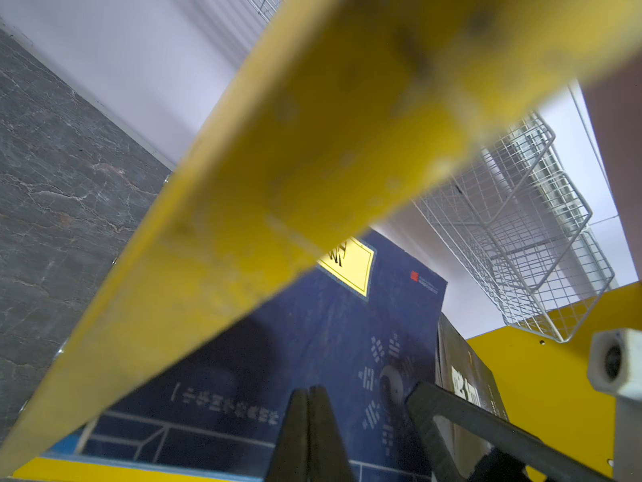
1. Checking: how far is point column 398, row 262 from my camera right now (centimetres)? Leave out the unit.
18.3
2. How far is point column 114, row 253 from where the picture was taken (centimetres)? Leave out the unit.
27.7
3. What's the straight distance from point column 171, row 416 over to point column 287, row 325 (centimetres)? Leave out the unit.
5.1
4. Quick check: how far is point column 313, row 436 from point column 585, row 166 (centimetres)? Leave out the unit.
44.5
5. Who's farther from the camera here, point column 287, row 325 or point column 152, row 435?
point column 287, row 325
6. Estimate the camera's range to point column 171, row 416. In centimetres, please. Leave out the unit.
8.2
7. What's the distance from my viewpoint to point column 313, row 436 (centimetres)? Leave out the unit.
6.7
